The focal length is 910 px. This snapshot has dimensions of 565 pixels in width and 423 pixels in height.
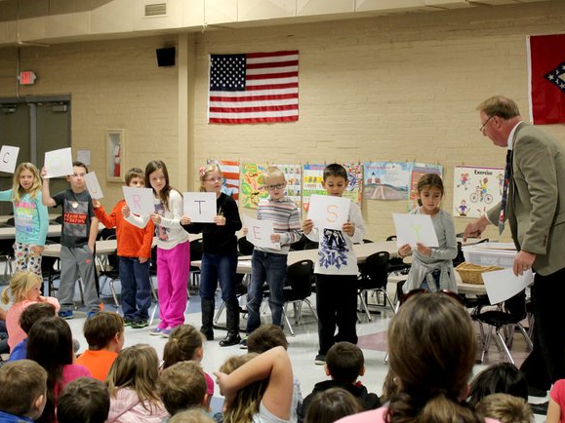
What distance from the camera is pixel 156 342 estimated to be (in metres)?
8.69

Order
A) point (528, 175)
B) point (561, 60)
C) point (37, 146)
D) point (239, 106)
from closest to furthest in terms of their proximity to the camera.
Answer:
point (528, 175)
point (561, 60)
point (239, 106)
point (37, 146)

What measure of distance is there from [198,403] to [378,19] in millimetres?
10091

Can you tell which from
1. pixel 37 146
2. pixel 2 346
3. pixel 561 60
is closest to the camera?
pixel 2 346

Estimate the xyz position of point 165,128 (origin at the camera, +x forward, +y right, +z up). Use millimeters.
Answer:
(15719, -2032, 1447)

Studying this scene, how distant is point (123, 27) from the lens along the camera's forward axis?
15.2 metres

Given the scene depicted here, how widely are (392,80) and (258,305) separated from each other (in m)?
5.78

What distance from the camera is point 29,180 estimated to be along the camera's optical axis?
9623 mm

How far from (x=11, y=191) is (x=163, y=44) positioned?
6.33 m

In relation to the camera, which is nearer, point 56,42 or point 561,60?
point 561,60

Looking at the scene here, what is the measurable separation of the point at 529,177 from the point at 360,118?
27.6ft

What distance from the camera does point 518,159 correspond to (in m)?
5.24

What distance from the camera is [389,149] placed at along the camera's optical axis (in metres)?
13.2

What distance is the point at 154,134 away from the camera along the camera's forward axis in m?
15.9

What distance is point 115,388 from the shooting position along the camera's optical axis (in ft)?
14.0

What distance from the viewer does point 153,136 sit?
15.9m

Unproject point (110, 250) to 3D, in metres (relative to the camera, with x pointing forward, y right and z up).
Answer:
(10.80, -2.05, -0.47)

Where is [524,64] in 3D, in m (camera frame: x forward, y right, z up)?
(11.88, 3.17, 1.92)

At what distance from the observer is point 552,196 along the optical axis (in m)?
5.09

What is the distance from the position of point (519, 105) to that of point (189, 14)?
5491mm

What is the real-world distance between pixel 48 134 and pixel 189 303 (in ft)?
25.2

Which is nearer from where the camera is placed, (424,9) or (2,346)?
(2,346)
